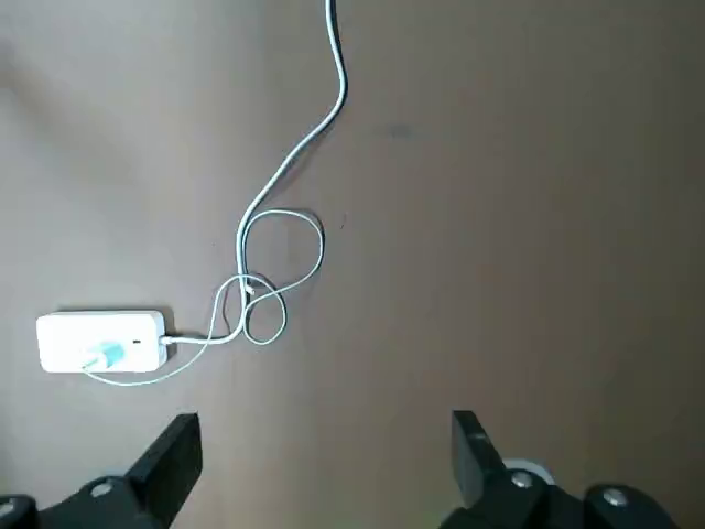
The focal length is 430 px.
Q1. How far off is the light-blue cube-shaped phone charger at [108, 355] from whoever took this picture (cm)? Answer in a sentence.
A1. That's 61.8cm.

Q2. How far off is the point at [64, 77] from whoever took this picture (cm)? Answer in a sentence.
A2. That's 60.5cm.

Q3. How far off is the point at [590, 79] from whoever took this picture (cm)? Answer in a sentence.
A3. That's 57.9cm.

Q4. How far off is the point at [625, 132] from whoever took this picture (cm)? Answer in a sentence.
A4. That's 58.6cm.

